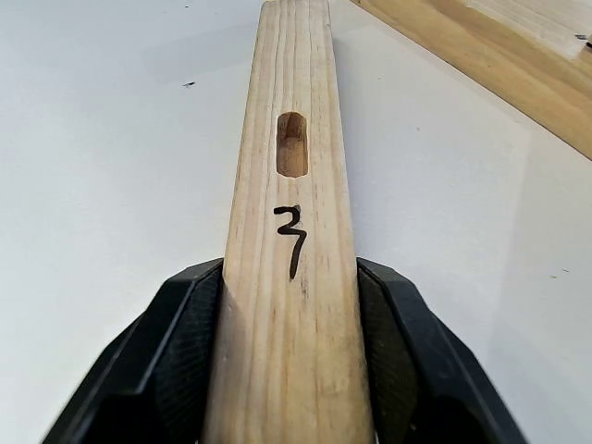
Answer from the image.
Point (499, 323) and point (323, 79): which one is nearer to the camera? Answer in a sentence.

It's point (499, 323).

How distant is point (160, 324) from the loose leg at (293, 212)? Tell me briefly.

5 centimeters

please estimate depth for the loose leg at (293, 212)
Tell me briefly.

9 centimeters or so.

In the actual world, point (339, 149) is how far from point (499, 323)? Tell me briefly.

Looks like 8 centimeters.

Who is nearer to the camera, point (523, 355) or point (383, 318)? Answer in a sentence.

Point (383, 318) is closer to the camera.

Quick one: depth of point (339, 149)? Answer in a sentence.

That's 11 centimeters.

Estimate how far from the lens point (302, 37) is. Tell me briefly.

Roughly 14 centimeters.

